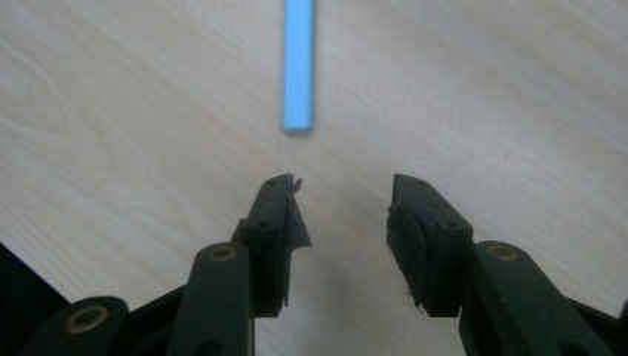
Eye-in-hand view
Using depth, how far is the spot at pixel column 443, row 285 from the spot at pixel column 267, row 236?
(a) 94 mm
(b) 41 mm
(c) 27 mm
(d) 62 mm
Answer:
(b)
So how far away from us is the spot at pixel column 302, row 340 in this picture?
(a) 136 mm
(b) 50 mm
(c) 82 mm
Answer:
(a)
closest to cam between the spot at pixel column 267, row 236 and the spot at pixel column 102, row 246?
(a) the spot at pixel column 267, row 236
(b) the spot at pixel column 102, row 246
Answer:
(a)
